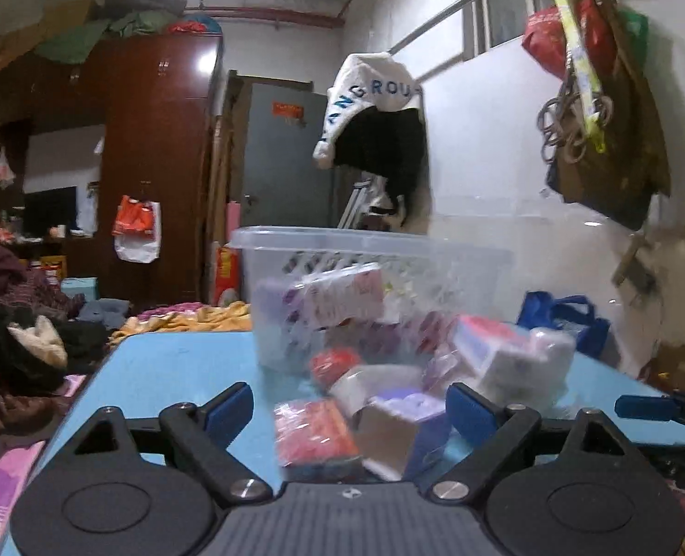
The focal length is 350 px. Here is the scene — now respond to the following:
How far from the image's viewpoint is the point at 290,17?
2.500 meters

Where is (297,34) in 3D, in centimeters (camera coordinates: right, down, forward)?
(-42.9, -233.9, 266.2)

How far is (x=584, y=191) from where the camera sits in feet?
1.761

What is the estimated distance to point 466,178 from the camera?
121.4cm

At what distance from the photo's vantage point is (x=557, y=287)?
2.657 feet

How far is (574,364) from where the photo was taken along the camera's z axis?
0.355 metres

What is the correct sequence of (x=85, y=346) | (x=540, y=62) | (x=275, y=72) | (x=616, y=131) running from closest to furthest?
(x=616, y=131) → (x=540, y=62) → (x=85, y=346) → (x=275, y=72)

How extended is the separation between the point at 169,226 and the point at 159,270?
322 mm

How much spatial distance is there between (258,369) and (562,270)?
0.840m

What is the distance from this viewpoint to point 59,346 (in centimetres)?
69.2

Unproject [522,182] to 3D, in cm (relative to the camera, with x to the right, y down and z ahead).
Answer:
(55.9, -30.9, 94.5)

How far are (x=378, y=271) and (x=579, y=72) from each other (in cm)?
58.4

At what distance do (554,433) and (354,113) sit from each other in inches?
55.89

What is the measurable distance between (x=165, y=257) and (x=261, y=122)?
129.4 cm

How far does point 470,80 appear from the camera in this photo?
1.150 metres

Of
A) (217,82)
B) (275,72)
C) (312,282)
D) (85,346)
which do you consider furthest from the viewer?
(275,72)

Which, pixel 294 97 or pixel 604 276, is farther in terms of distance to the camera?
pixel 294 97

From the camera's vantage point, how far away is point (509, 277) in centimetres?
100.0

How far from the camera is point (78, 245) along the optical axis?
6.482 ft

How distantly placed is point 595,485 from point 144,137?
2.664m

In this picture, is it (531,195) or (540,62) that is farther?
(531,195)

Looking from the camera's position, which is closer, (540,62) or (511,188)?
(540,62)

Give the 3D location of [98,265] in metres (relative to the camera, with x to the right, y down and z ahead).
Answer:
(-1.775, -0.135, 2.048)
